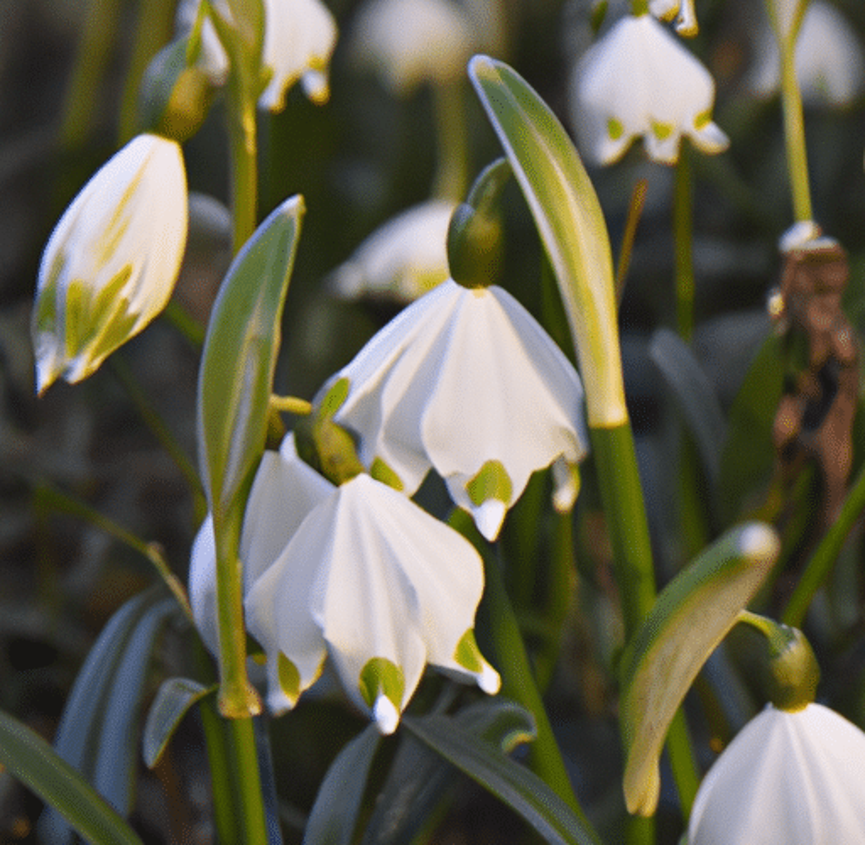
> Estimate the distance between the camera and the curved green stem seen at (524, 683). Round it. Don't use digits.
seventeen centimetres
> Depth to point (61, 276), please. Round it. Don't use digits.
fourteen centimetres
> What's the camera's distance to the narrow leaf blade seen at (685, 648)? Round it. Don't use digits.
fourteen centimetres
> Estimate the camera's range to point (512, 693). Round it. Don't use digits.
seventeen centimetres
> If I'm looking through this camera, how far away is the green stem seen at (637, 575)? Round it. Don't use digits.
fifteen centimetres
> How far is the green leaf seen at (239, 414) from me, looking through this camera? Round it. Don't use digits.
thirteen centimetres
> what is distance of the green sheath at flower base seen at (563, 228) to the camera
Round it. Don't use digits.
fourteen centimetres
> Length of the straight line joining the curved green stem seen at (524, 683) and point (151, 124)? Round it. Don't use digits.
seven centimetres
